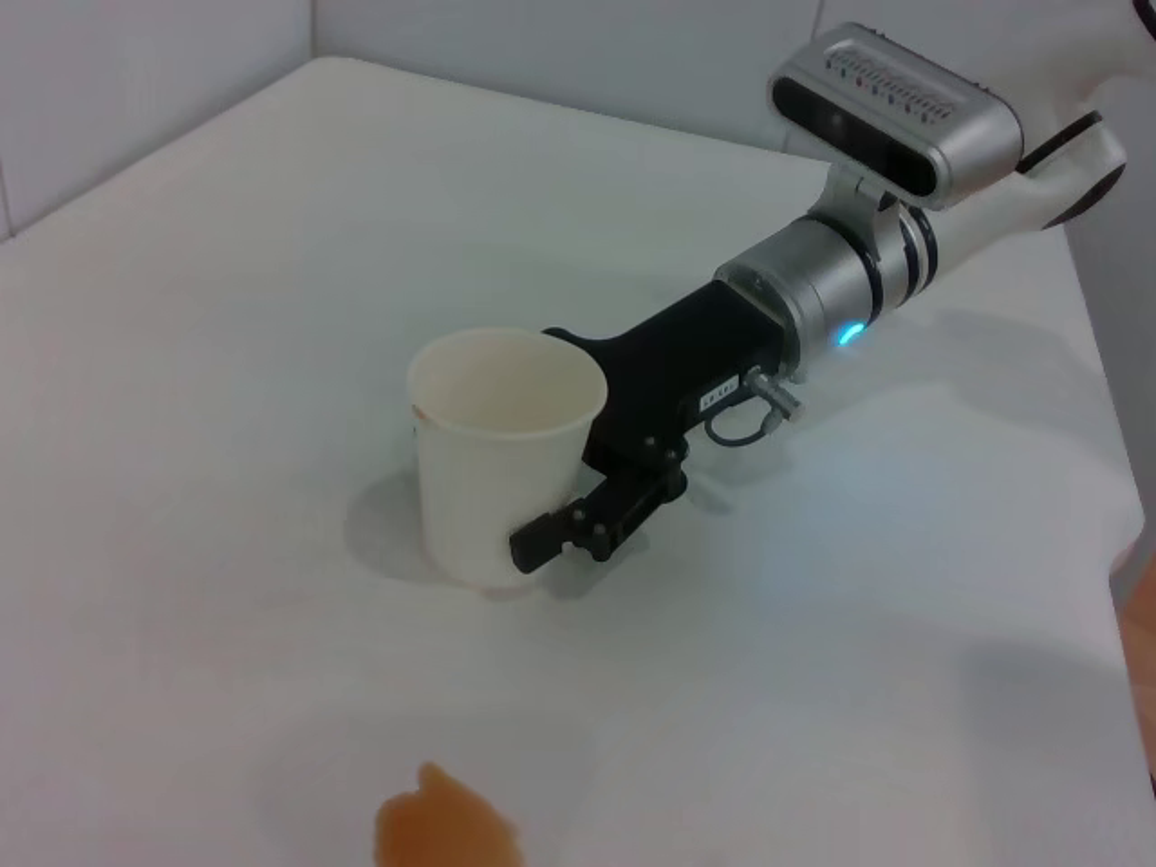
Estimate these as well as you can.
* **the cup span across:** 58 mm
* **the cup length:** 99 mm
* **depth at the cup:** 422 mm
